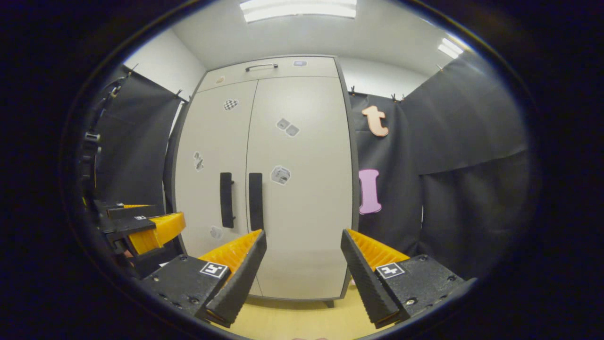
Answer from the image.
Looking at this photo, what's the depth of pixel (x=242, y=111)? I'd say 34.9 cm.
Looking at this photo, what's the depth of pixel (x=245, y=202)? I'd say 32.5 cm.
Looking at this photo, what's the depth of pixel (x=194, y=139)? I'd say 34.0 cm.
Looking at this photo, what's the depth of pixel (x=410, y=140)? I'd say 85.5 cm.
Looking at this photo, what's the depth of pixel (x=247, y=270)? I'd say 8.2 cm.
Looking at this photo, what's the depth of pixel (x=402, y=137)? I'd say 87.1 cm.
